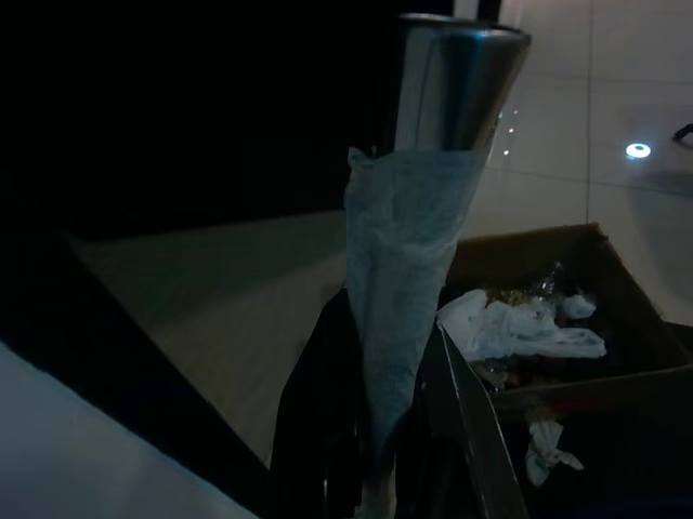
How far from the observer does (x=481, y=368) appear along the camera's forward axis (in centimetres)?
78.4

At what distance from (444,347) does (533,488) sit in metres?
0.806

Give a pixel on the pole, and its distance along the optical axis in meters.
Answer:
[417,239], 0.059 meters

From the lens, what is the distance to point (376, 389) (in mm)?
67

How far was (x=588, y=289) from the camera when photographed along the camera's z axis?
2.806 feet

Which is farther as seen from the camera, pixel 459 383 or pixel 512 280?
pixel 512 280

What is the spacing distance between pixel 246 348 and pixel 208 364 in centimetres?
8.5

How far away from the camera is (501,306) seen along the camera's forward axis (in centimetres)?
75.3

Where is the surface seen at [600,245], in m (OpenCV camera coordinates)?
(0.483, -0.030, 0.810)

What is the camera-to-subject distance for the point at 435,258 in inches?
2.38

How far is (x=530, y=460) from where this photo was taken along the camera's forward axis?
29.08 inches

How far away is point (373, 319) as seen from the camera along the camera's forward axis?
0.065 m

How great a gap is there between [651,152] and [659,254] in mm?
392

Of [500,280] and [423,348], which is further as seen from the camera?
[500,280]

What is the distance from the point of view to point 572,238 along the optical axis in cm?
83.9

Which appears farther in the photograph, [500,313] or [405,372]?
[500,313]

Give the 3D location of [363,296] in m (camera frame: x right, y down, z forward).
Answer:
(0.003, 0.005, 0.065)

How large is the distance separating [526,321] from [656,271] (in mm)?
447
